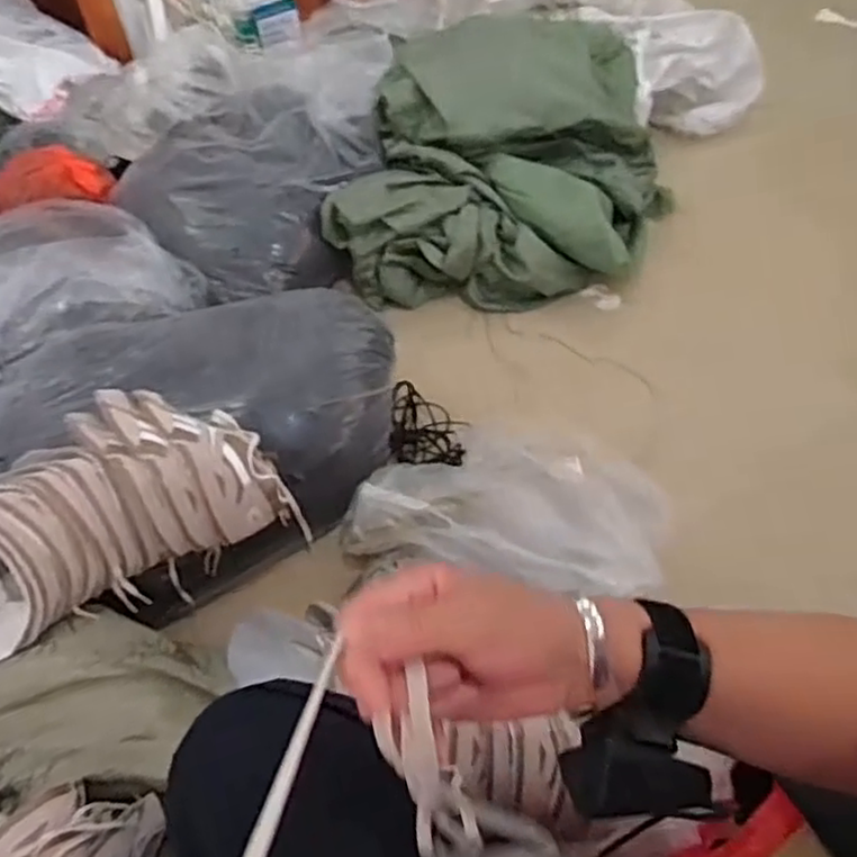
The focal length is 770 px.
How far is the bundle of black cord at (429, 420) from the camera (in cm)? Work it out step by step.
Opposite edges: (406, 380), (406, 463)
True span ~ 12.9 cm
Apparent span = 463 - 380 = 83 px
Distance from the camera = focal length * true span / apparent span = 770 * 12.9 / 83 = 119.7 cm
